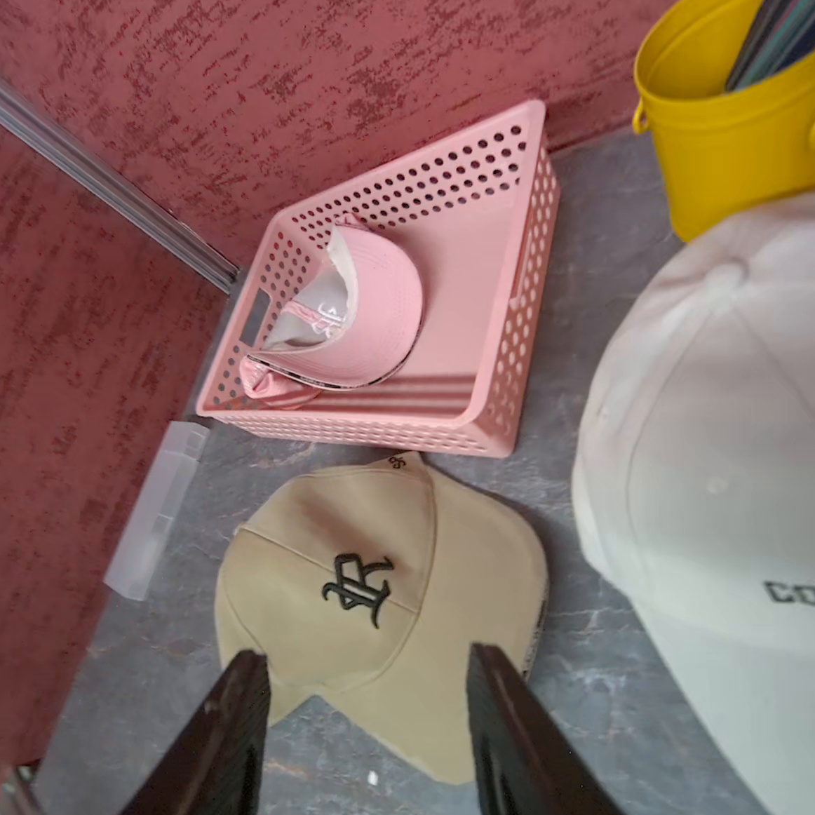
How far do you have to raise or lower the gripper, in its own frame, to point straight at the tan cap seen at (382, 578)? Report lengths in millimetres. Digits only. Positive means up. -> -145
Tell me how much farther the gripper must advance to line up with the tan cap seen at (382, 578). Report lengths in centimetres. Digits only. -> 16.8
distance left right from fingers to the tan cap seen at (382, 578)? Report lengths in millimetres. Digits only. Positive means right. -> +12
